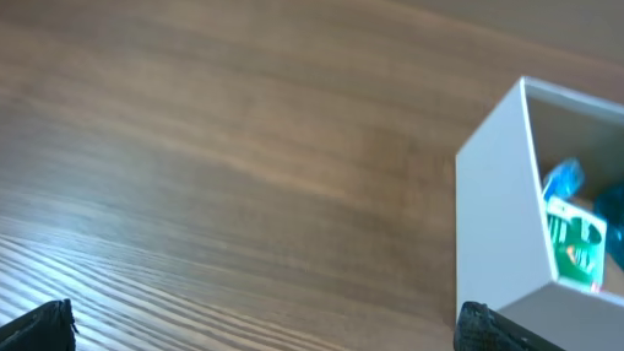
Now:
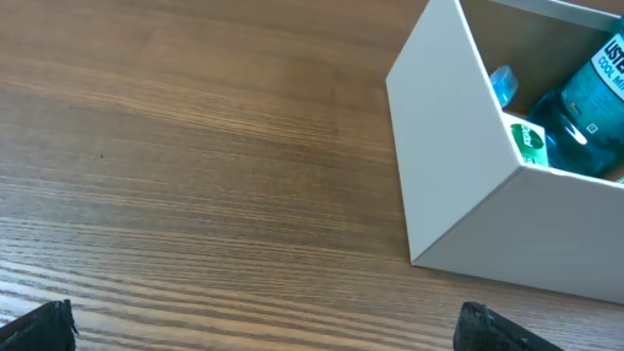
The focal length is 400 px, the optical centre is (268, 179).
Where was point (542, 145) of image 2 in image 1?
[600, 241]
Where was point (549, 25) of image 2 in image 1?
[620, 130]
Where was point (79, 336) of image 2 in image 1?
[186, 349]
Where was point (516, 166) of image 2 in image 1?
[547, 279]
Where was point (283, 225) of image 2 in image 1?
[349, 282]
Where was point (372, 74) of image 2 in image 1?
[444, 150]
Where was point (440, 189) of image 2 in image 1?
[489, 276]
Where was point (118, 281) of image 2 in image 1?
[216, 311]
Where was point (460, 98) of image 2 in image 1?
[516, 201]
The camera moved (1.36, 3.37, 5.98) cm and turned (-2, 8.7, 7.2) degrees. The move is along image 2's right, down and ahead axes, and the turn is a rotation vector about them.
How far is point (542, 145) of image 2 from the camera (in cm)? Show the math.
In image 1: (600, 241)
Lens distortion: small
Without the rotation = (600, 241) rotated by (2, -8.7, -7.2) degrees = (511, 187)
Parallax in y = 187 - 145 = 42 px
Pixels from centre = 187 - 179 = 8 px
Depth = (focal length × move down - pixels from centre × move ahead) / parallax = (400 × 3.37 - 8 × 5.98) / 42 = (1348 - 47.84) / 42 = 1300.16 / 42 = 31.0 cm
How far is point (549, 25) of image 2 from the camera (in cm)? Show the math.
In image 1: (620, 130)
Lens distortion: small
Without the rotation = (620, 130) rotated by (2, -8.7, -7.2) degrees = (518, 86)
Parallax in y = 86 - 25 = 61 px
Pixels from centre = 86 - 179 = -93 px
Depth = (focal length × move down - pixels from centre × move ahead) / parallax = (400 × 3.37 - (-93) × 5.98) / 61 = (1348 - (-556.14)) / 61 = 1904.14 / 61 = 31.2 cm
